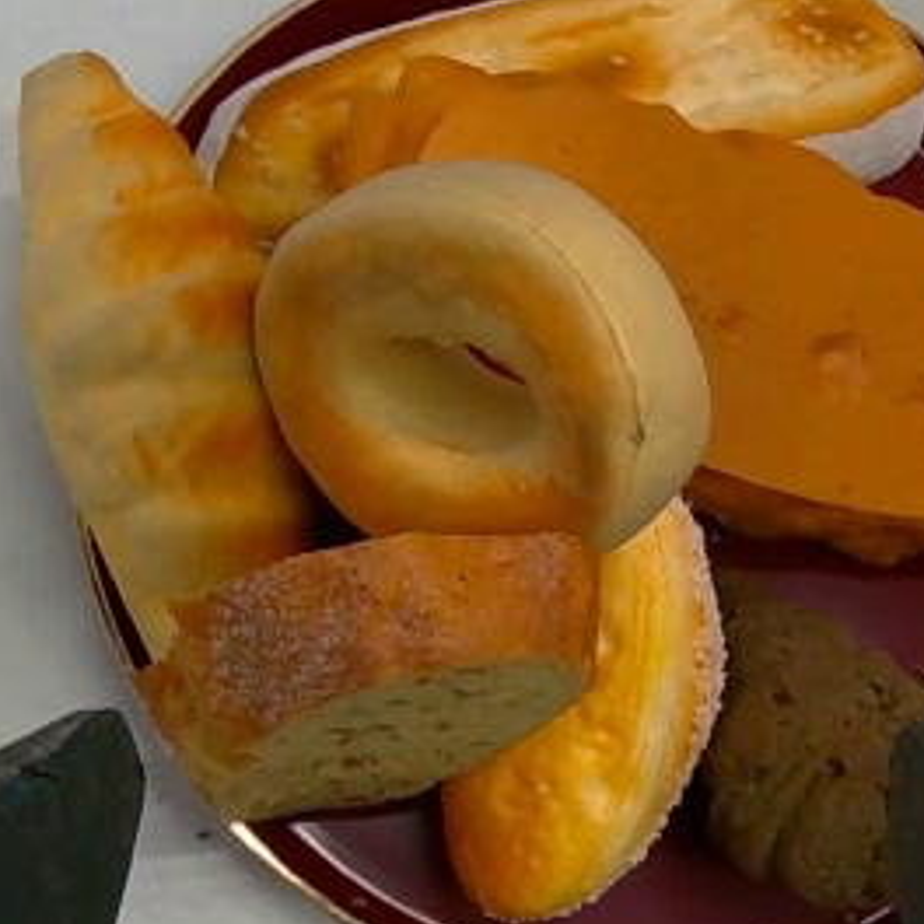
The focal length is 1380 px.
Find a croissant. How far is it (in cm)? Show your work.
Pixel: (141, 267)
Edge pixels: (29, 373), (248, 326)
Size in the image = sqrt((248 - 29)^2 + (373 - 326)^2) = 224 px
True size ≈ 4.6 cm
Depth = focal length * true size / size in the image = 1380 * 4.6 / 224 = 28.3 cm
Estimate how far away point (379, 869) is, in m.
0.335
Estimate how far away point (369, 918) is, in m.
0.322
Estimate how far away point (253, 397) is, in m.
0.292
